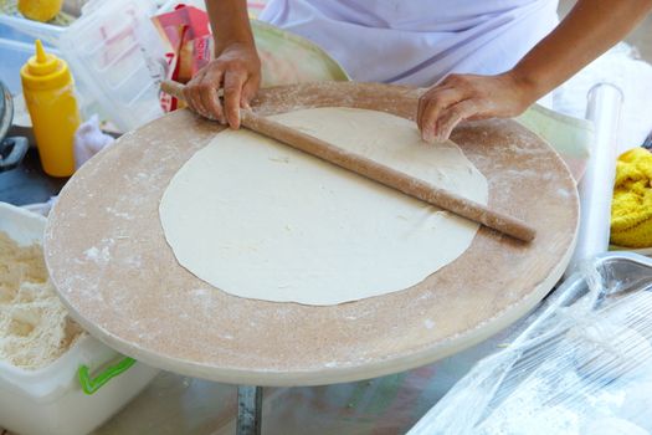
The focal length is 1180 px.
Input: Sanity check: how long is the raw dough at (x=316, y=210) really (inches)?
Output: Roughly 14.2 in.
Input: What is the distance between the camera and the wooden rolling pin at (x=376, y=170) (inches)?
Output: Roughly 53.3 in.
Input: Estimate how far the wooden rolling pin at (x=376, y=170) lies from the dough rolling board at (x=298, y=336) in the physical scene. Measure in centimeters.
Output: Roughly 25.7 cm.
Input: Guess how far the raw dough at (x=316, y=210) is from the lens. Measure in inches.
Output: Roughly 52.3 in.
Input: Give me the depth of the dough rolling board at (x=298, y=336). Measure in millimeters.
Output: Roughly 1185 mm.
